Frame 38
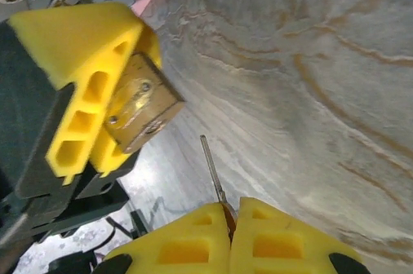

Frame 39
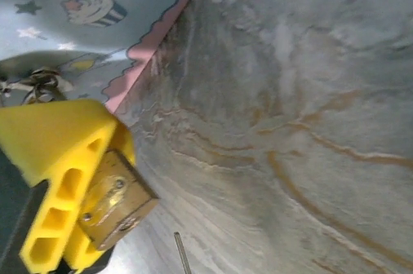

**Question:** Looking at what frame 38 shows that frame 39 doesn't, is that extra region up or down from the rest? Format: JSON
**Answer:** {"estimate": "down"}

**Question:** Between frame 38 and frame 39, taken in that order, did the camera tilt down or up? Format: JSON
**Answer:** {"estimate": "up"}

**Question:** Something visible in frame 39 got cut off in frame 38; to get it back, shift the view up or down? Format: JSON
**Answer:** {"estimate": "up"}

